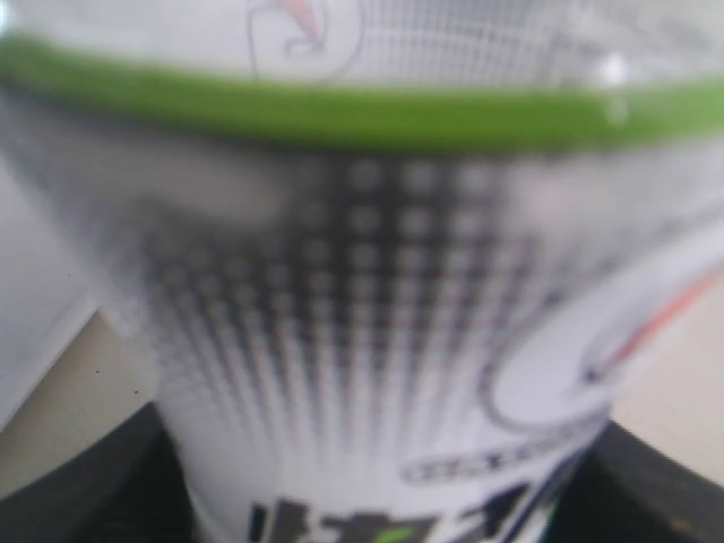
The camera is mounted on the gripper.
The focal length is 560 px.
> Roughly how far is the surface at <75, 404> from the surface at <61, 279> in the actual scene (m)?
0.064
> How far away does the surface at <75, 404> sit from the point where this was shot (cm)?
18.0
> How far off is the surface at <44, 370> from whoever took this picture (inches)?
7.5
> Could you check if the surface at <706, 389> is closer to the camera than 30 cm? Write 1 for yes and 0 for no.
1
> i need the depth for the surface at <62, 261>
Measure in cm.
23.3
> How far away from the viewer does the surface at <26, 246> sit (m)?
0.240
